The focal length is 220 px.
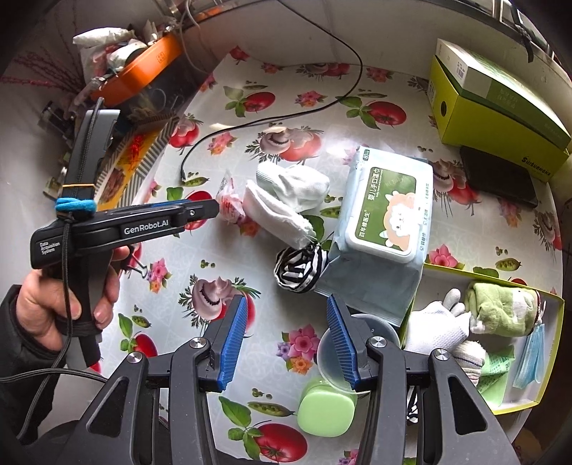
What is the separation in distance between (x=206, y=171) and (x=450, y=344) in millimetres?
405

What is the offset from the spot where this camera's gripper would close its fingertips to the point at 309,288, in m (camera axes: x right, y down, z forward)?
(0.021, 0.007, 0.078)

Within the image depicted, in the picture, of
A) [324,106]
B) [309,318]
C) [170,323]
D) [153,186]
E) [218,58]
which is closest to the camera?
[309,318]

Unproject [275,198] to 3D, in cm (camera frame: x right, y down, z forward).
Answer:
(-1.2, -5.0, 24.3)

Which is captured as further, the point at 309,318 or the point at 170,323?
the point at 170,323

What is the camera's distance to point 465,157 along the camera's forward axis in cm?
22.7

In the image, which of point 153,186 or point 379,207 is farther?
point 153,186

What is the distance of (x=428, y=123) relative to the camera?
0.27m

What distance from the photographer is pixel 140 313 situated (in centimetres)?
29.7

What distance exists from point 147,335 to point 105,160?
0.55 m

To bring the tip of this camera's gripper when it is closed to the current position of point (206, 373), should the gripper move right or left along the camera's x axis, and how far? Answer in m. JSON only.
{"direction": "left", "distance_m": 0.030}

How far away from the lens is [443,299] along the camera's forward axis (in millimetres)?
193

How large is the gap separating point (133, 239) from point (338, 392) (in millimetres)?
194

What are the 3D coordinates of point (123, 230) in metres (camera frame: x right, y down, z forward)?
(-0.103, -0.008, 0.113)

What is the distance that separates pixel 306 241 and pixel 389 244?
89 mm

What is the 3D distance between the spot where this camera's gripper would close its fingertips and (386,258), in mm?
96

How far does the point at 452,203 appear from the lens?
22.4 cm

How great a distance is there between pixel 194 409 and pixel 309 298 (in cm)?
20.1

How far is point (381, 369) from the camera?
0.206ft

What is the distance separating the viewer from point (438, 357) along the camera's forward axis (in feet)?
0.20

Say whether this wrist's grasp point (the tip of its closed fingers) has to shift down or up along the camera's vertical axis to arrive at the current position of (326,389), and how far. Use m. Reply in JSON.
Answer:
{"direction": "down", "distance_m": 0.088}

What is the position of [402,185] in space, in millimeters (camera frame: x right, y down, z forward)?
(111, -54, 183)

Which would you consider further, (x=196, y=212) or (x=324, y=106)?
(x=324, y=106)

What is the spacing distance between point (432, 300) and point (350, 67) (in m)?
0.47

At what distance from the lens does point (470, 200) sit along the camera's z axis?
217 millimetres

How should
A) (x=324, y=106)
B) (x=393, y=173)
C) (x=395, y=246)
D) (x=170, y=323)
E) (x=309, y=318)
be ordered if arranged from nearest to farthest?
(x=395, y=246) → (x=393, y=173) → (x=309, y=318) → (x=170, y=323) → (x=324, y=106)

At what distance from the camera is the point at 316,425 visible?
0.14 metres
